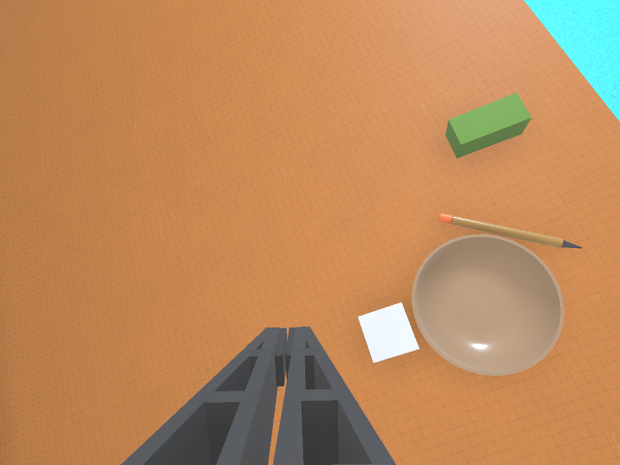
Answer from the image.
<question>Compute the depth of the pen at [507, 232] in camera coordinates.
A. 37.9cm
B. 78.6cm
C. 163.0cm
D. 338.1cm</question>
<answer>A</answer>
<question>Work out which of the block at [487, 125] and the spot at [205, 306] is closer to the camera.
A. the block at [487, 125]
B. the spot at [205, 306]</question>
<answer>A</answer>
<question>Of the spot at [495, 43] and the cube at [387, 332], which sits deeper in the scene?
A. the spot at [495, 43]
B. the cube at [387, 332]</question>
<answer>A</answer>
<question>what is distance of the spot at [377, 240] to the camera
A. 84.3cm
B. 42.2cm</question>
<answer>B</answer>
<question>What's the range from the camera to the bowl at [487, 304]?
A. 37.2cm
B. 112.4cm
C. 195.2cm
D. 64.7cm</question>
<answer>A</answer>
<question>How far is the spot at [70, 9] from me, looking through this camera?
A. 130.3cm
B. 68.1cm</question>
<answer>B</answer>
